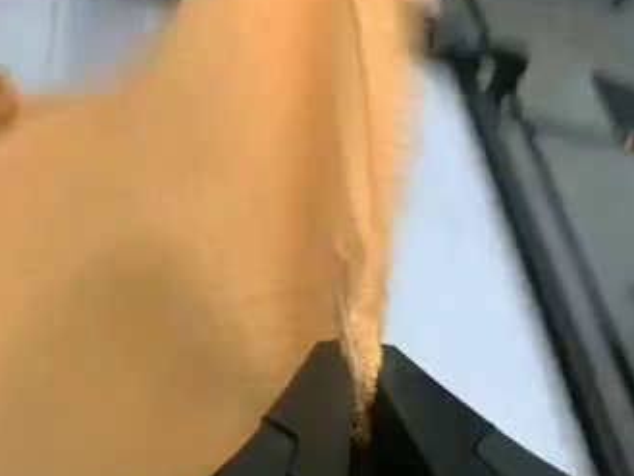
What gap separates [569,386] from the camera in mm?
496

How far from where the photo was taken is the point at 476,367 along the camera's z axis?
18.63 inches

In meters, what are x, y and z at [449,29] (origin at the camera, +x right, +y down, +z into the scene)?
(0.149, -0.234, 0.712)

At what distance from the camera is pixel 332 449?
0.218ft

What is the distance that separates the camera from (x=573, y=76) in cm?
277.4

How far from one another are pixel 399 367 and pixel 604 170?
259.7 centimetres

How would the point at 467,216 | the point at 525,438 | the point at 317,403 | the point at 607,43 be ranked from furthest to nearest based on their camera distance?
the point at 607,43
the point at 467,216
the point at 525,438
the point at 317,403

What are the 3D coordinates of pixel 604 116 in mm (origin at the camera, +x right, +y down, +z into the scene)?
(1215, -512, 2677)

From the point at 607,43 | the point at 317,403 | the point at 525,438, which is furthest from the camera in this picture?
the point at 607,43

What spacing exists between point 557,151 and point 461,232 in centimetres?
201.1

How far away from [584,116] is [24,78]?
2.554 meters

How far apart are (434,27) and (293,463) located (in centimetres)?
71.2

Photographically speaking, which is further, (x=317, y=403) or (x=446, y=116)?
(x=446, y=116)

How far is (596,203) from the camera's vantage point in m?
2.287

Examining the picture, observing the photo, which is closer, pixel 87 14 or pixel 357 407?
pixel 357 407

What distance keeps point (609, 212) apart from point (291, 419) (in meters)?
2.450

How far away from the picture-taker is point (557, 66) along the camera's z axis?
9.113 feet

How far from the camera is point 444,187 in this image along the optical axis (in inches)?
22.84

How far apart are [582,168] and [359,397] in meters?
2.516

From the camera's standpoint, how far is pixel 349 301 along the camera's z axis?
10.8 cm

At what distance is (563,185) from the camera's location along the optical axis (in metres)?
2.270

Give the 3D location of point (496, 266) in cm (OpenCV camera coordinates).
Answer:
(15.5, 2.6, 54.5)

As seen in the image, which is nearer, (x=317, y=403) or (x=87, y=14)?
(x=317, y=403)
